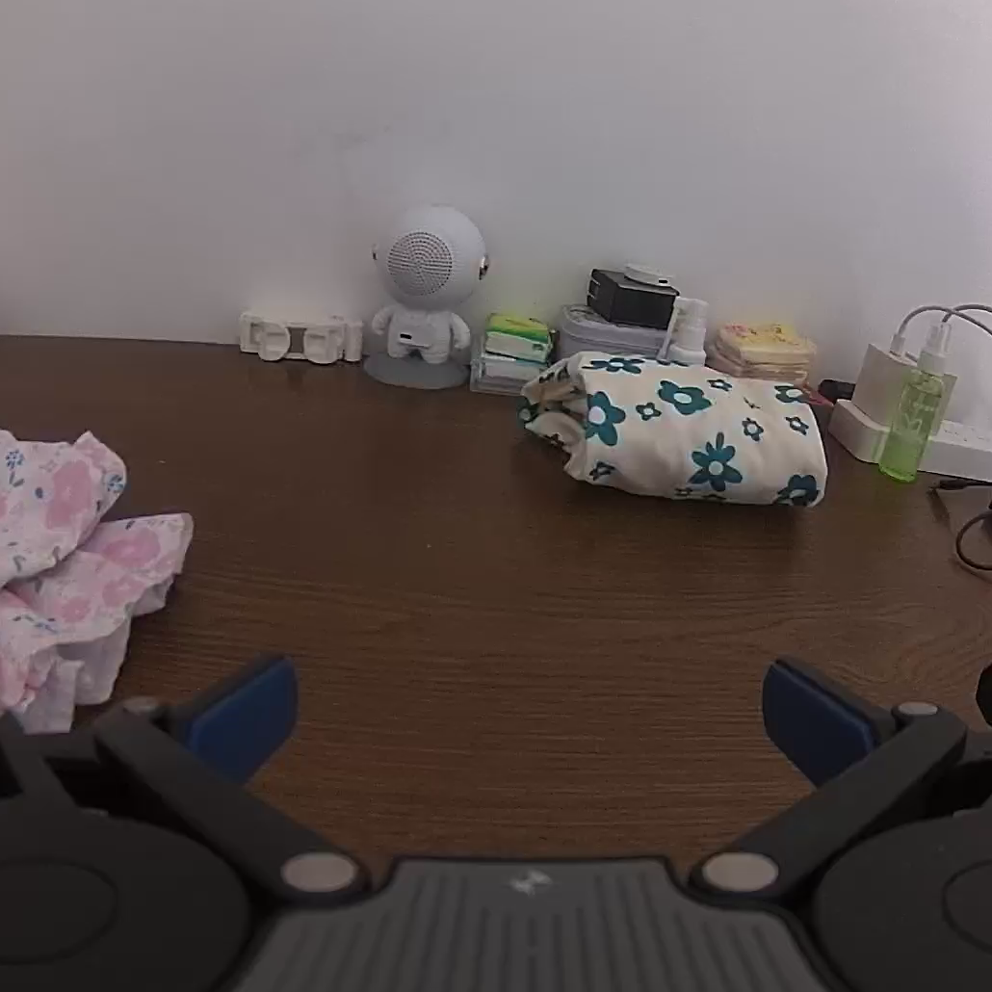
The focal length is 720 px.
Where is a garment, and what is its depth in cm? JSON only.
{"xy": [636, 425], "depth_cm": 37.6}
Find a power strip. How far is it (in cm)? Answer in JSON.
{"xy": [962, 451], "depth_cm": 52.8}
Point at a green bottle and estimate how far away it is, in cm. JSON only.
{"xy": [919, 403], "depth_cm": 49.1}
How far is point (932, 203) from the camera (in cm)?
55.0
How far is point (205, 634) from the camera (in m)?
0.251
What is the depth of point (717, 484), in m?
0.385
